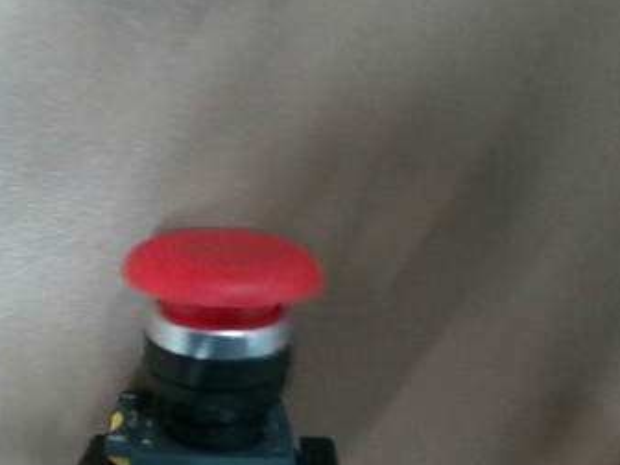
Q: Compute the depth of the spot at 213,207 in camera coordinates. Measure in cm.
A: Approximately 15.8 cm
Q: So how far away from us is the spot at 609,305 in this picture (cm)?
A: Approximately 17.8 cm
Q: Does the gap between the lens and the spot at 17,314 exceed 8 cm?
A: Yes
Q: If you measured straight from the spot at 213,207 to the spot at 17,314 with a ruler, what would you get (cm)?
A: Approximately 4.9 cm
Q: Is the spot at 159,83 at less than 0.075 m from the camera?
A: No
